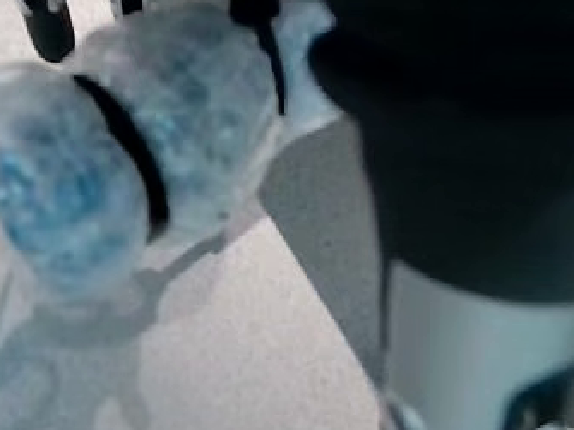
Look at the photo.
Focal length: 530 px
The camera sees the spot at pixel (189, 273) at a depth of 17.0 in.
The camera is separated from the spot at pixel (391, 286) by 3.6 in.
As far as I can tell, the spot at pixel (439, 151) is 3.0 in from the camera.
The camera's distance to the spot at pixel (36, 179) comes out to 5.0 in.
Measured from the camera, the spot at pixel (432, 221) is 3.2 in away.
In camera coordinates, the spot at pixel (295, 38) has a depth of 6.4 in.
The range from the camera to the spot at pixel (203, 230) is 6.4 in.
